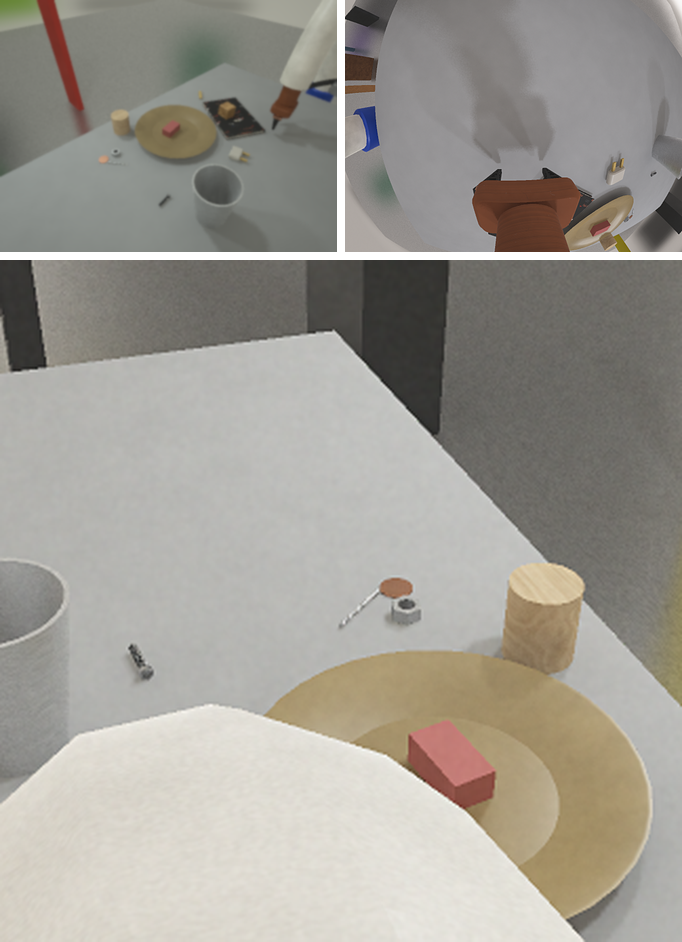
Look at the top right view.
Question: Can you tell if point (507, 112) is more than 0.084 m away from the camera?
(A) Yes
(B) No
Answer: (A) Yes

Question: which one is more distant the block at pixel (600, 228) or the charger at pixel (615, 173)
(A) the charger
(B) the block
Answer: (B) the block

